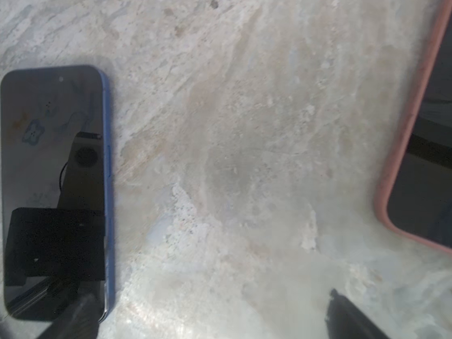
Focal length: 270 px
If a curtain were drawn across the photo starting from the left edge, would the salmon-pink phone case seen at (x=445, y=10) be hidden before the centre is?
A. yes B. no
B.
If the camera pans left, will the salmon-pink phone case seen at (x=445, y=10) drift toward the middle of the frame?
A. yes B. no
B.
